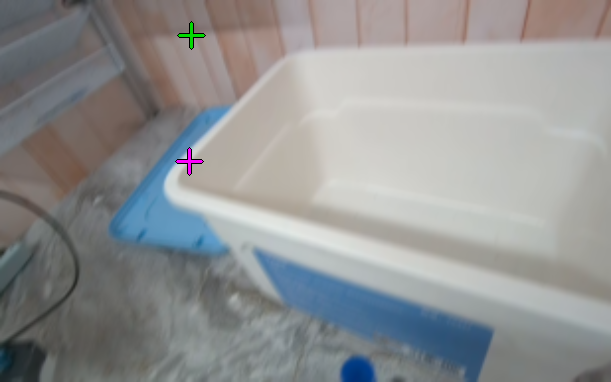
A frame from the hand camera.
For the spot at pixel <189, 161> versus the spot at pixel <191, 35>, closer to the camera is the spot at pixel <189, 161>.
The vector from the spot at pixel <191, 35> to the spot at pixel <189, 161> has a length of 47.6 cm.
